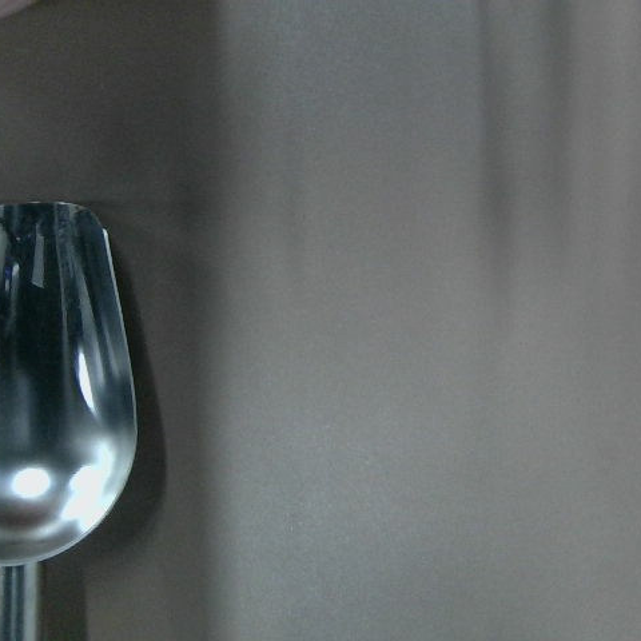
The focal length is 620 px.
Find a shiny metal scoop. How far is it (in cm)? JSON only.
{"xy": [36, 387], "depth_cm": 25.4}
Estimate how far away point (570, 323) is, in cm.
29.6
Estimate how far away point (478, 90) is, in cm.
28.2
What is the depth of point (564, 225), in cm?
29.1
